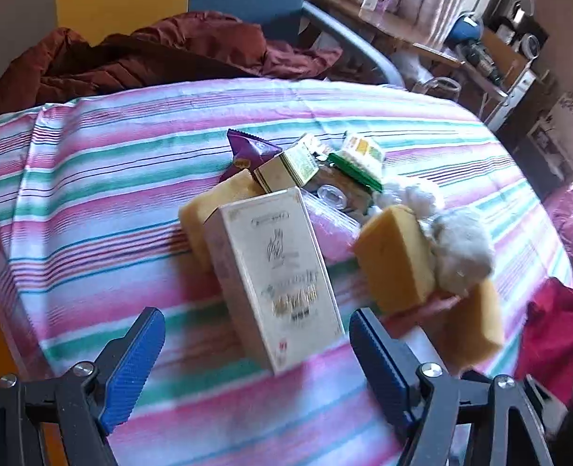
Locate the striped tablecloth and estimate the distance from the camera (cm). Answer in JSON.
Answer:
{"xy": [112, 165], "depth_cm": 23.5}

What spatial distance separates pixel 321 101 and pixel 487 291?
0.323 meters

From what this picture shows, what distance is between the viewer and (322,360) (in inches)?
7.80

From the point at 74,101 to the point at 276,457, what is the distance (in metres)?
0.439

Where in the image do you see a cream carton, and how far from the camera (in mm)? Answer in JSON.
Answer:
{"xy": [273, 273], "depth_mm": 155}

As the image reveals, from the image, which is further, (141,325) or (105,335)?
(105,335)

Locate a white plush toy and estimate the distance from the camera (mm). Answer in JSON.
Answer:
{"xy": [451, 241], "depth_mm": 218}

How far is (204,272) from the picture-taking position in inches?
8.24

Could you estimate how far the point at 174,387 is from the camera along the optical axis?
0.522 ft

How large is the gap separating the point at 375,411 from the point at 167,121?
0.344 m

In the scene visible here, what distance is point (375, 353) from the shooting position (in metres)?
0.091

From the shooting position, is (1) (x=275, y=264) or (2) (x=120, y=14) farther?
(2) (x=120, y=14)

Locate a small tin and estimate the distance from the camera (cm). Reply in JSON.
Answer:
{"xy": [287, 170], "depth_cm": 21.5}

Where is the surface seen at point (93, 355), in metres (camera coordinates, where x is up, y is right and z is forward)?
(-0.085, -0.128, 0.151)

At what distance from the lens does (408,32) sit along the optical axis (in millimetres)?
872

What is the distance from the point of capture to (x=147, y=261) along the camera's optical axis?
20.0 centimetres

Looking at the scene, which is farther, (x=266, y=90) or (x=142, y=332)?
(x=266, y=90)

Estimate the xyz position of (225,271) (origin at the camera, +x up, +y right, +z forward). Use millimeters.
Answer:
(-23, -36, 167)

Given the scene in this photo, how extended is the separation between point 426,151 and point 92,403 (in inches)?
18.58

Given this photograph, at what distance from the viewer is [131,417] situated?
138 millimetres

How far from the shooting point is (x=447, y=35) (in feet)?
4.120
